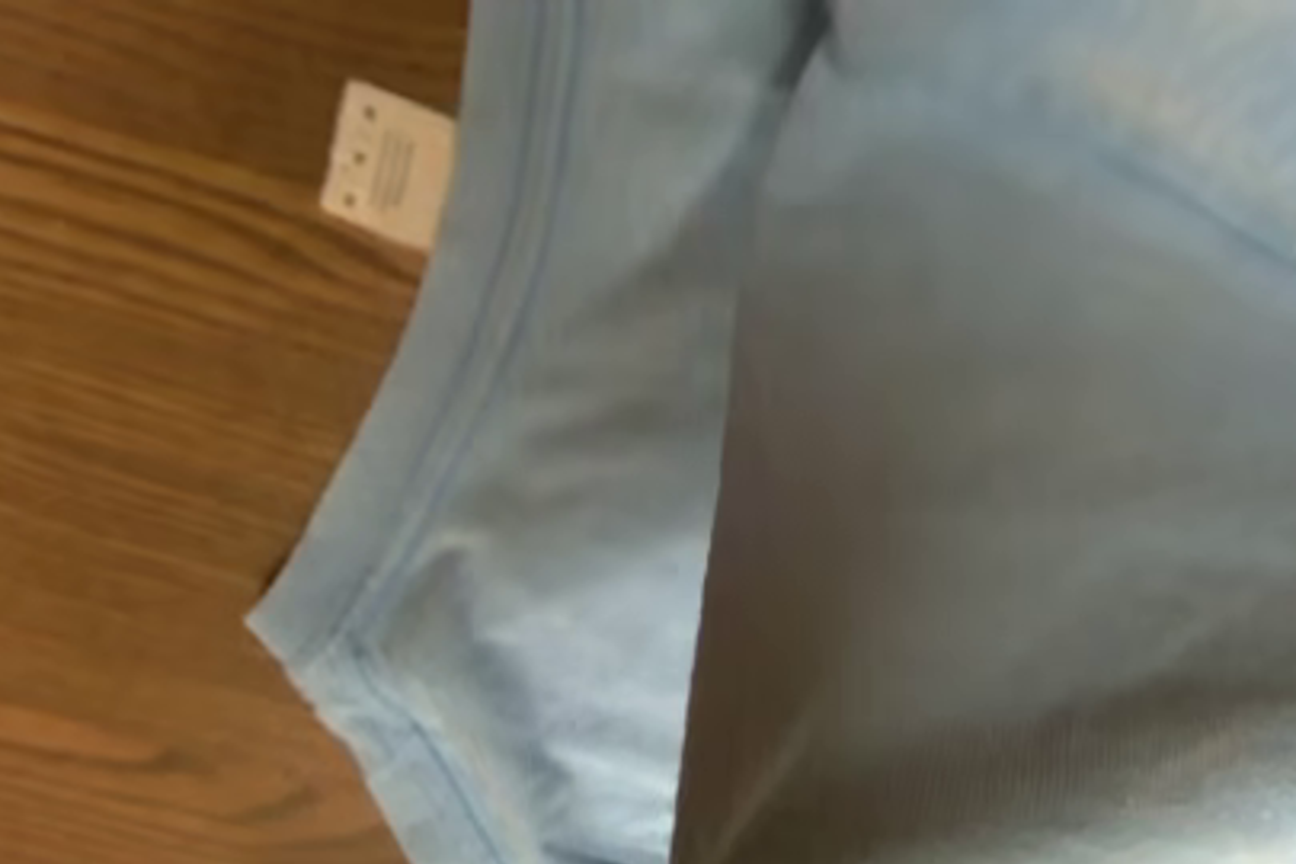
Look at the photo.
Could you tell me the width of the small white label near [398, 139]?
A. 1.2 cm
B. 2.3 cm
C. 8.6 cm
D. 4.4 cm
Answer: B
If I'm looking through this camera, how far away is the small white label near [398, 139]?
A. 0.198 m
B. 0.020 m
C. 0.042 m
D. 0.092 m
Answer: A
